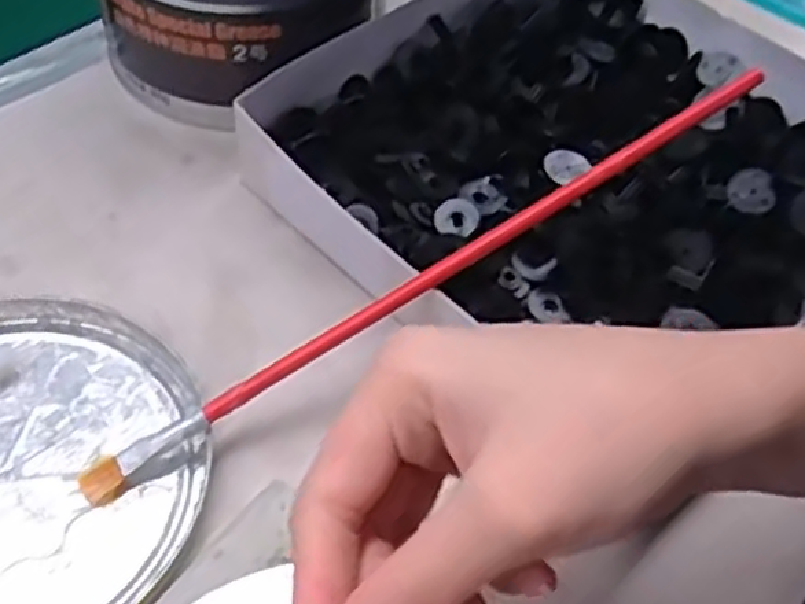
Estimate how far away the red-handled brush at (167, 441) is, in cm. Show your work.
Opposite edges: (82, 496), (748, 93)
Real size across the line of sight ≈ 25.0 cm
Size in the image = √((748 − 82)² + (496 − 93)²) = 778 px
Focal length ≈ 890 px
Depth = focal length × real size / size in the image = 890 × 25.0 / 778 = 28.6 cm
